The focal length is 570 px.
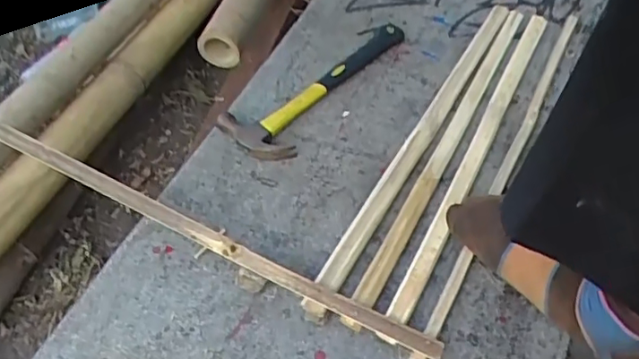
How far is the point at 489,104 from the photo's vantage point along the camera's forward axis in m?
0.700

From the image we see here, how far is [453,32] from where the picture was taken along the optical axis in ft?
2.586

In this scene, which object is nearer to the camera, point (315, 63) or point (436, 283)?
point (436, 283)

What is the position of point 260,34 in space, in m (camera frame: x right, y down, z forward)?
(-0.107, -0.262, 1.043)

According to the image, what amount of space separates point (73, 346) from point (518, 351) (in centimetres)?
42.2

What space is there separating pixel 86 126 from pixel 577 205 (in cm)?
69.9

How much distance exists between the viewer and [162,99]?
3.537ft

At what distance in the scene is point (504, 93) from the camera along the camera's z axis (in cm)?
69.8

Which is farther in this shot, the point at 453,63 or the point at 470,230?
the point at 453,63

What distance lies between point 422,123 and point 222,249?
277mm

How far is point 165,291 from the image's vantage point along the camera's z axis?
0.581 meters

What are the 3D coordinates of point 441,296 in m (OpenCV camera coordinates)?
(0.120, 0.116, 0.565)

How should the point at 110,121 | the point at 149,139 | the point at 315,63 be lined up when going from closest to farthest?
the point at 315,63
the point at 110,121
the point at 149,139

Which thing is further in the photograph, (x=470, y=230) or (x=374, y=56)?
(x=374, y=56)

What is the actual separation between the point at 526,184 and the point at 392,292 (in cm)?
18.6

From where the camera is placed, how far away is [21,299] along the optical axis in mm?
857

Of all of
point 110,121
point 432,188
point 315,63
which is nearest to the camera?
point 432,188

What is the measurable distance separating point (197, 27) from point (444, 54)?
1.792ft

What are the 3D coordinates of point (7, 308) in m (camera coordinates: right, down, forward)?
(-0.453, 0.188, 0.848)

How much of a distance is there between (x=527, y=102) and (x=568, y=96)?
31.3 cm

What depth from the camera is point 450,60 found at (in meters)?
0.752

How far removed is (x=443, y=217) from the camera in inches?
23.88

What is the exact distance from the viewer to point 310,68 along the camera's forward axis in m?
0.742
